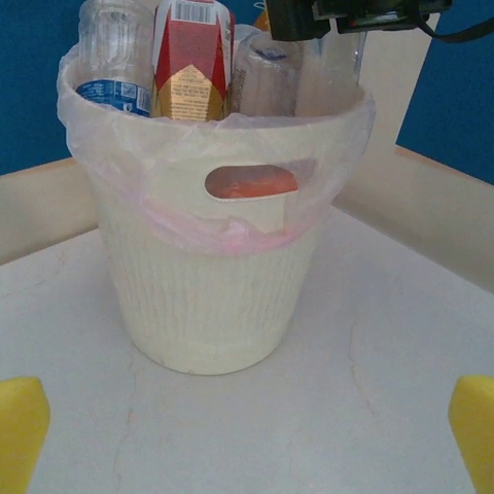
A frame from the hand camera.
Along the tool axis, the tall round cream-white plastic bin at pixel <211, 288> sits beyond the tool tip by 24.1 centimetres.
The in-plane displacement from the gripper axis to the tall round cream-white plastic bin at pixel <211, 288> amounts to 3.1 centimetres left and 11.9 centimetres down.
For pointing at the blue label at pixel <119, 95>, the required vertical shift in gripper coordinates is up.
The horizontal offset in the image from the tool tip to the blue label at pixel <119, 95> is 10.2 centimetres left.
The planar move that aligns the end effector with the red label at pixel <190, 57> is 4.4 centimetres left and 6.9 centimetres up.
